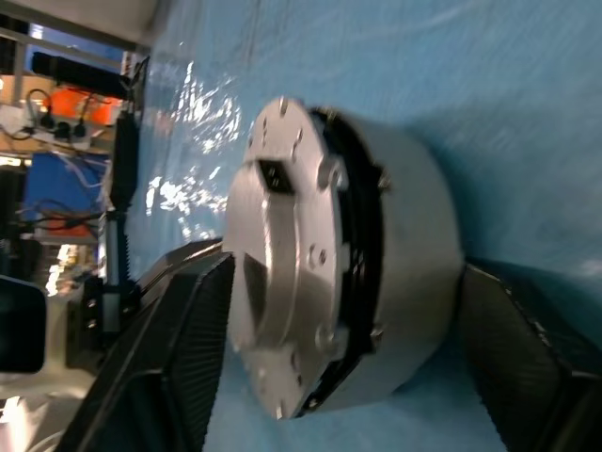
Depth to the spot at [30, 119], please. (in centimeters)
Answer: 92.9
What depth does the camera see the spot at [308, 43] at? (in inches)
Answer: 7.6
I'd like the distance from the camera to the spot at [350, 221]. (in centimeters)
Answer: 8.5
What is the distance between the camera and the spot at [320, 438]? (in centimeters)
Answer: 15.1
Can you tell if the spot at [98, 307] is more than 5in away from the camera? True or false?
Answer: true
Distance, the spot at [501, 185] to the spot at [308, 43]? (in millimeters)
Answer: 139
